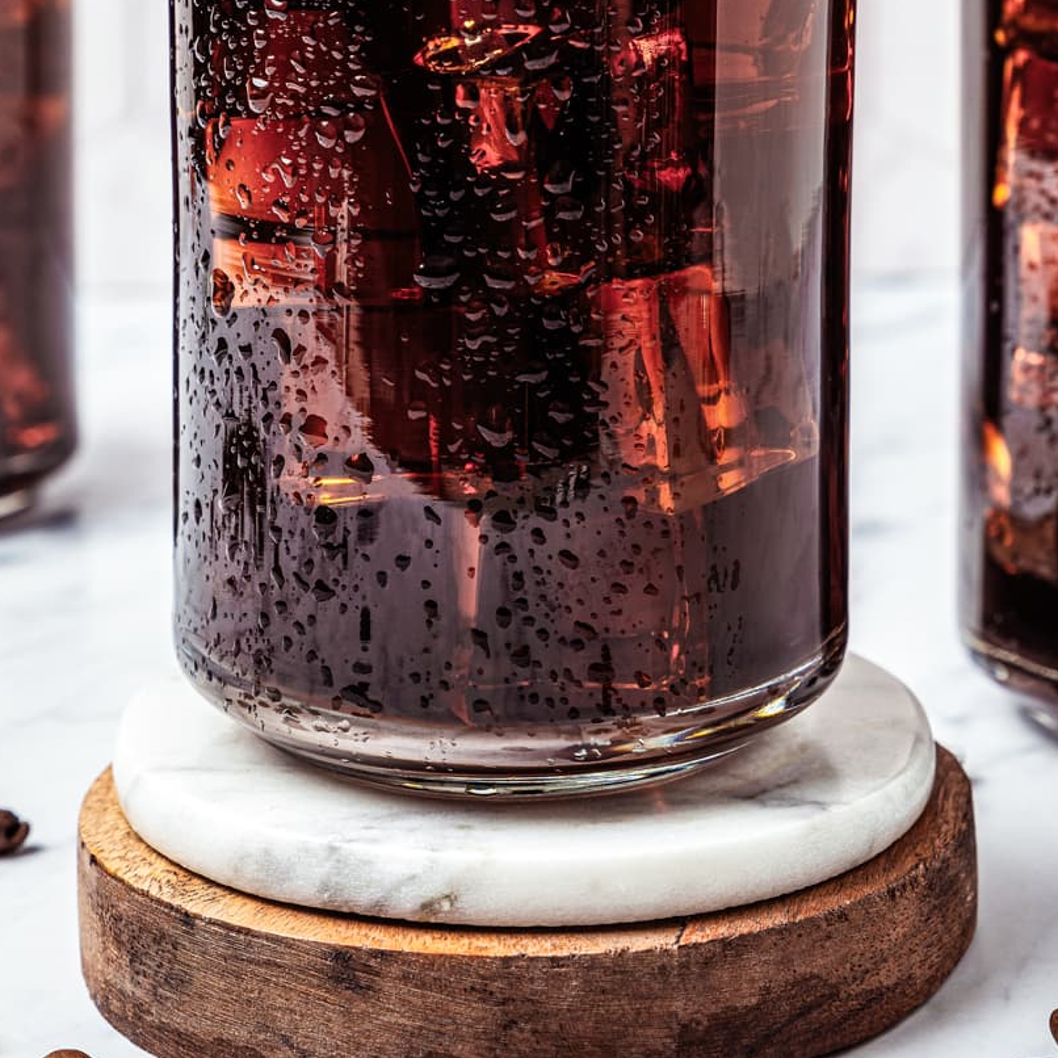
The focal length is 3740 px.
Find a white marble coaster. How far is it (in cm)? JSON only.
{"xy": [530, 842], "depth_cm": 39.9}
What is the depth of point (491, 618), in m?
0.394
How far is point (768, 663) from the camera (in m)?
0.410
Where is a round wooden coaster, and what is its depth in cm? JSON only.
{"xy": [512, 977], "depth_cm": 39.1}
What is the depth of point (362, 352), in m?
0.396
